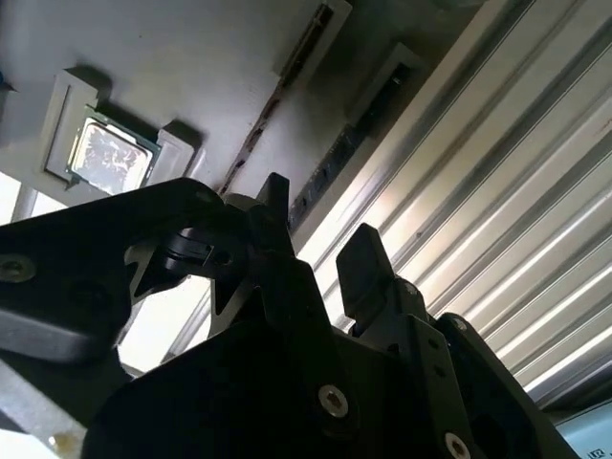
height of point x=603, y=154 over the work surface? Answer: 0 millimeters
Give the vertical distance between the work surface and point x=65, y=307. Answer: 133 millimeters
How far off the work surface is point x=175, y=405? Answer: 143 millimeters
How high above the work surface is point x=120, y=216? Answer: 105 millimeters
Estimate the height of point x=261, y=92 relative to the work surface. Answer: 0 millimeters
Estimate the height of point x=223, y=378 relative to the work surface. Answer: 136 millimeters
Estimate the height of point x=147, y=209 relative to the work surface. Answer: 99 millimeters
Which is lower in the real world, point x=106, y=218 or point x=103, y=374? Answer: point x=106, y=218
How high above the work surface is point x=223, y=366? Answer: 134 millimeters
